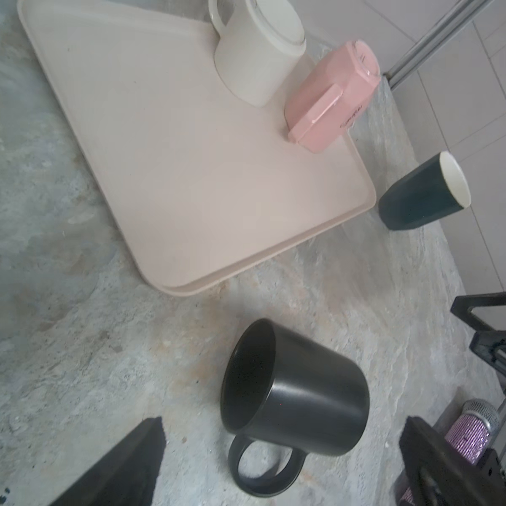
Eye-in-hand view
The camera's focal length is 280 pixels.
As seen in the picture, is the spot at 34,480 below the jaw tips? Yes.
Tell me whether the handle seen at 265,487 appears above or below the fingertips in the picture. Below.
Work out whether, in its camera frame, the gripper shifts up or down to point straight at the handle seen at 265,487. Down.
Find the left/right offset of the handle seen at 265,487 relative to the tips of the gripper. 1.6 cm to the left.
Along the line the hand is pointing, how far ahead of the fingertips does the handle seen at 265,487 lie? 6.8 cm.
